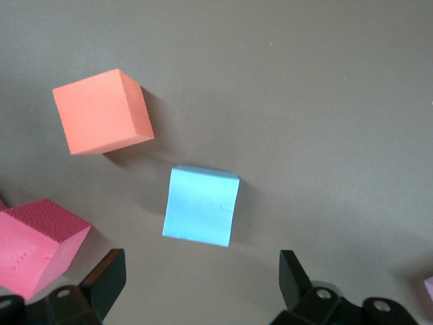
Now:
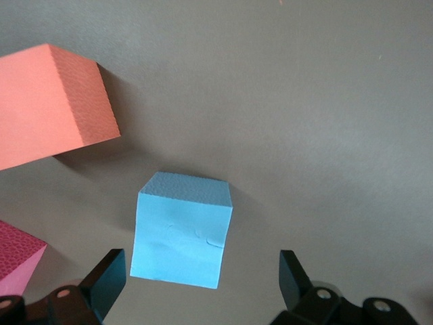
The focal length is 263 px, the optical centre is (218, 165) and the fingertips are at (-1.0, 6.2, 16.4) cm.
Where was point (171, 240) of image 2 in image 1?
[194, 206]
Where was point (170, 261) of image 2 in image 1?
[193, 222]
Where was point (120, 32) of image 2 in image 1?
[158, 65]
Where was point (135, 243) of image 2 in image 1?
[167, 210]
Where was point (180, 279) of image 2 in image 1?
[201, 238]
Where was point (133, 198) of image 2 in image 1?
[162, 187]
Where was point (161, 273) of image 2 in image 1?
[186, 232]
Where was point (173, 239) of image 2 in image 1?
[196, 205]
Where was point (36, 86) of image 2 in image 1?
[108, 95]
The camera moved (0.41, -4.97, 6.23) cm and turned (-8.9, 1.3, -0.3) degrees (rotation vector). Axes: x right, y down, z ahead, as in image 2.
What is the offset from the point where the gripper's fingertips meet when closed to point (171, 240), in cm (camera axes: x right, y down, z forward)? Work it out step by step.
In image 1: (194, 206)
Lens distortion: small
Without the rotation = (194, 206) rotated by (8.9, -1.3, 0.3) degrees = (188, 165)
Disparity in y = 165 - 240 = -75 px
Pixels from centre = 165 - 165 = 0 px
Depth = (focal length * move down - pixels from centre * move ahead) / disparity = (263 * (-4.97) - 0 * 6.23) / (-75) = (-1307.11 - 0) / (-75) = -1307.11 / (-75) = 17.4 cm
Right of the camera = (x - centre x) * depth / focal length = (171 - 218) * 17.4 / 263 = -3.1 cm
Down from the camera = (y - centre y) * depth / focal length = (240 - 165) * 17.4 / 263 = 5.0 cm
Offset = (right, down, depth) - fingertips = (-3.1, 5.0, 17.4) - (-1.0, 6.2, 16.4) = (-2.1, -1.2, 1.0) cm
Between the fingers? maybe
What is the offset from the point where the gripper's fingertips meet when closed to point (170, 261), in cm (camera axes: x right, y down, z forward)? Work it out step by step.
In image 1: (193, 222)
Lens distortion: small
Without the rotation = (193, 222) rotated by (8.9, -1.3, 0.3) degrees = (187, 180)
Disparity in y = 180 - 261 = -81 px
Pixels from centre = 180 - 165 = 15 px
Depth = (focal length * move down - pixels from centre * move ahead) / disparity = (263 * (-4.97) - 15 * 6.23) / (-81) = (-1307.11 - 93.45) / (-81) = -1400.56 / (-81) = 17.3 cm
Right of the camera = (x - centre x) * depth / focal length = (170 - 218) * 17.3 / 263 = -3.2 cm
Down from the camera = (y - centre y) * depth / focal length = (261 - 165) * 17.3 / 263 = 6.3 cm
Offset = (right, down, depth) - fingertips = (-3.2, 6.3, 17.3) - (-1.0, 6.2, 16.4) = (-2.2, 0.1, 0.9) cm
Between the fingers? maybe
